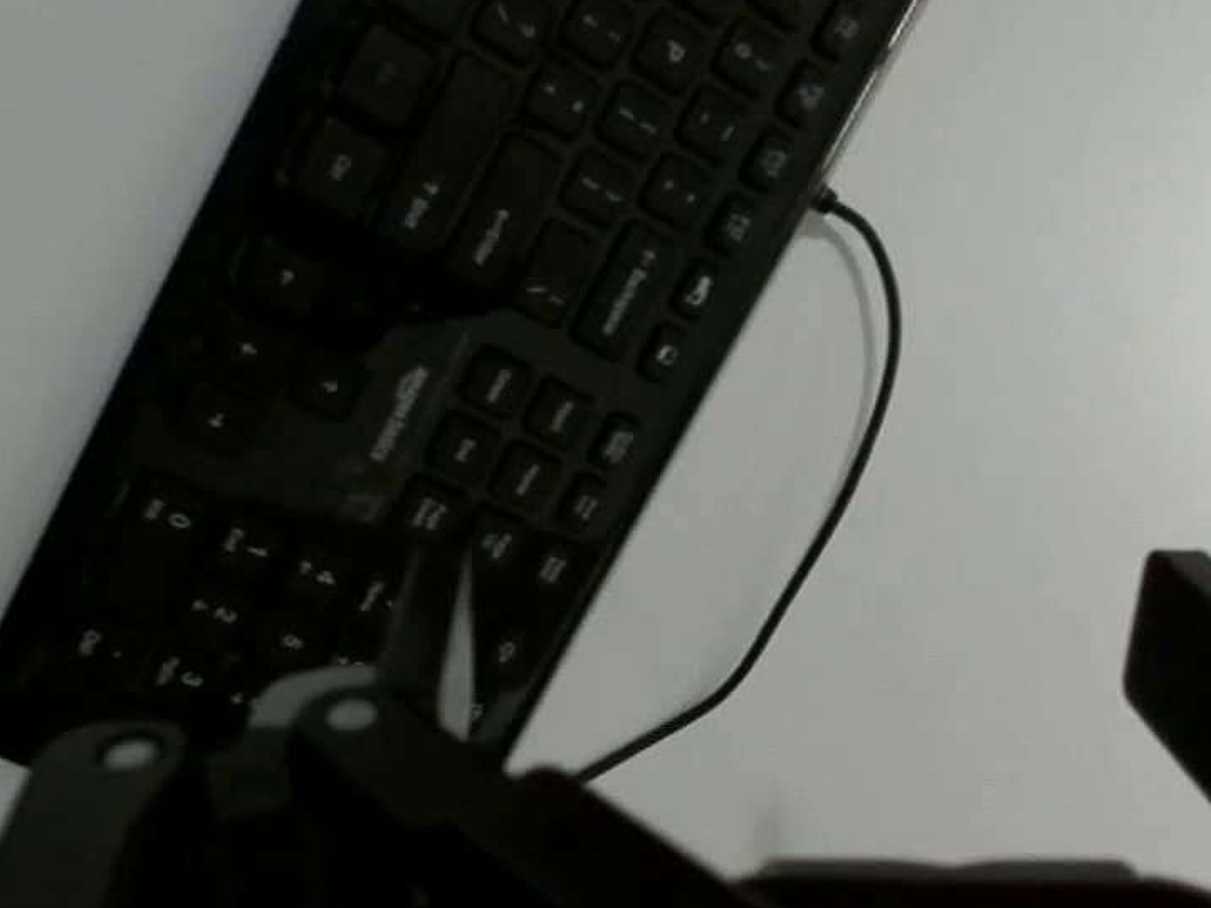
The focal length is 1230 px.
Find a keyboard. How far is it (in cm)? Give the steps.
Pixel: (593, 32)
Edge pixels: (225, 158), (690, 414)
Apparent size = √((690 − 225)² + (414 − 158)²) = 531 px
Real size ≈ 13.5 cm
Distance from the camera = focal length × real size / apparent size = 1230 × 13.5 / 531 = 31.3 cm
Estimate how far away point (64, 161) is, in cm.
28.4
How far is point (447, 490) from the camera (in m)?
0.321
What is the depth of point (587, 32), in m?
0.298
